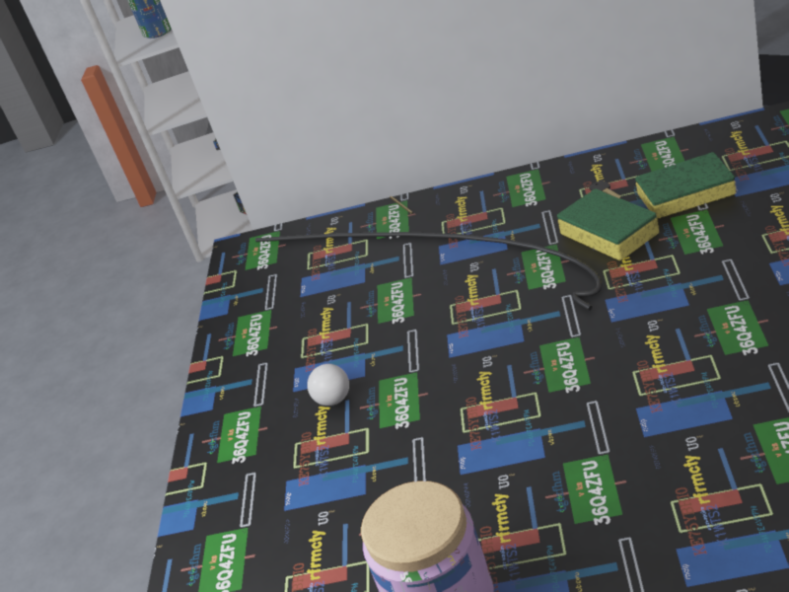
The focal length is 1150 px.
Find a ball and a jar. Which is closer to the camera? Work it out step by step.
Ball: pixel (328, 385), depth ≈ 116.9 cm
Jar: pixel (423, 542), depth ≈ 87.2 cm
Comparison: 87.2 < 116.9
Closer: jar
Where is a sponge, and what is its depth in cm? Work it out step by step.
Location: (608, 224)
Opposite edges: (567, 208), (648, 240)
Apparent size = √((648 - 567)² + (240 - 208)²) = 87 px
Physical size ≈ 10.1 cm
Depth = focal length · physical size / apparent size = 1150 · 10.1 / 87 = 133.5 cm
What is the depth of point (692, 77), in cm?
165.9
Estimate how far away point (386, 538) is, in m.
0.885
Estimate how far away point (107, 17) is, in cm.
283.4
